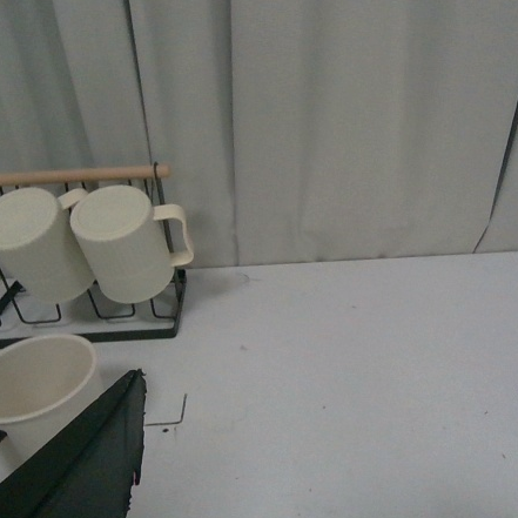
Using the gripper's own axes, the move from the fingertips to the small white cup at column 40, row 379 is 8.3 in to the left, 8.3 in down and 8.6 in forward.
